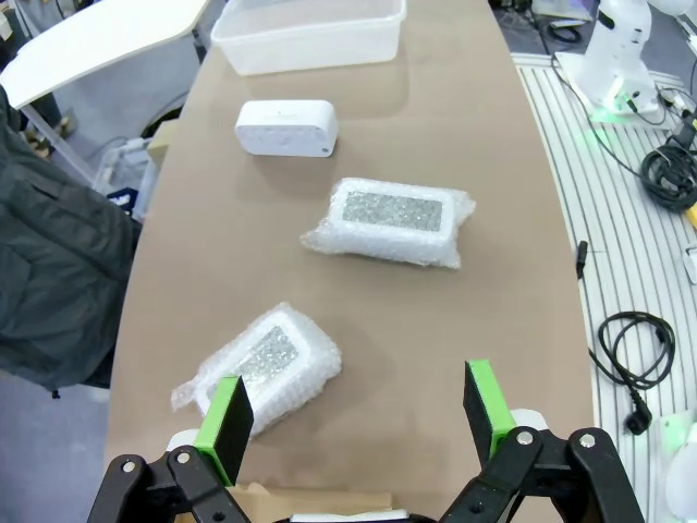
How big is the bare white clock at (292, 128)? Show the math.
Real size ~ 14.1 cm
Endpoints: (235, 128), (338, 128)
Apparent size = 338 - 235 = 103 px
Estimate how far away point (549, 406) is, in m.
0.38
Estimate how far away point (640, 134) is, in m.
0.66
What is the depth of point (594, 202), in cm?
61.8
